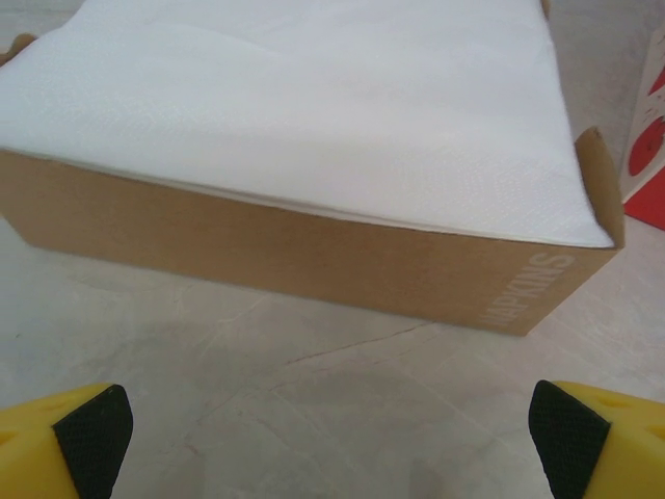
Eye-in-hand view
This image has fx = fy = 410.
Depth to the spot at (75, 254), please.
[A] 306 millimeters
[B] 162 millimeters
B
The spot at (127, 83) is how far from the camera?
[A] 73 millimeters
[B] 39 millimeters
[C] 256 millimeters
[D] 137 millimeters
D
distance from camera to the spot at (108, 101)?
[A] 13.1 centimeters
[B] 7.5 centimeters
A
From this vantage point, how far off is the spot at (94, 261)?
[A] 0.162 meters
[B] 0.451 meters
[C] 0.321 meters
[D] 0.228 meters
A
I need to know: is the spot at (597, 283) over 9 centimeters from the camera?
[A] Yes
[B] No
A
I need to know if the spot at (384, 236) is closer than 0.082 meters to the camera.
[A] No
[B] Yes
A
